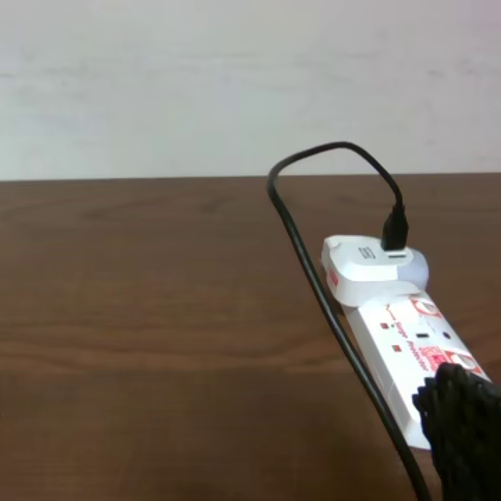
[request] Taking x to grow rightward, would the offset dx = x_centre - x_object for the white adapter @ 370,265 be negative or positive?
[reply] negative
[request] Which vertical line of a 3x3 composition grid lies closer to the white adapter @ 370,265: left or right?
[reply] right
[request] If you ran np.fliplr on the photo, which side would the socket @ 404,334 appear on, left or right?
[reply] left
